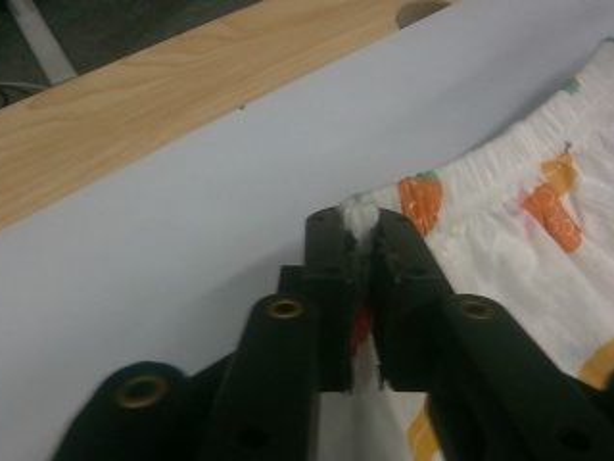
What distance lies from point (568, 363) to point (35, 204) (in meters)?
0.225

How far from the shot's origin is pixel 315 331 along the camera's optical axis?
68mm

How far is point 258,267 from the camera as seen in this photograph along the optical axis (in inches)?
6.08

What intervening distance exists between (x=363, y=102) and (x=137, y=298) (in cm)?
13.2

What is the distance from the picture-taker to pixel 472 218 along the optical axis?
157mm

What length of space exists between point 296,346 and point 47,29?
152.3 cm

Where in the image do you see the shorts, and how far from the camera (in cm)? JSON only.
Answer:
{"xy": [603, 239], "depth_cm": 15.2}

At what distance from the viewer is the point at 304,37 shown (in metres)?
0.259

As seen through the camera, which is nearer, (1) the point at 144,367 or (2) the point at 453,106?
(1) the point at 144,367

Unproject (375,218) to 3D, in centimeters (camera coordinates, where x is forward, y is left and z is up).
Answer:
(11.2, -1.8, 0.3)

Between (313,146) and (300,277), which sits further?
(313,146)

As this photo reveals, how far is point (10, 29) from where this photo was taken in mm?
1249

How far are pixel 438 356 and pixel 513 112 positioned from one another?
0.163m

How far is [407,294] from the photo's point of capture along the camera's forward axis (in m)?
0.078

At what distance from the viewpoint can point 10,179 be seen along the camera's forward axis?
20.5 cm

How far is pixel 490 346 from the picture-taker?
63mm

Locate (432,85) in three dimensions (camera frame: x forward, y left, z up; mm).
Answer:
(205, -62, 72)

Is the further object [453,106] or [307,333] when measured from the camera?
[453,106]
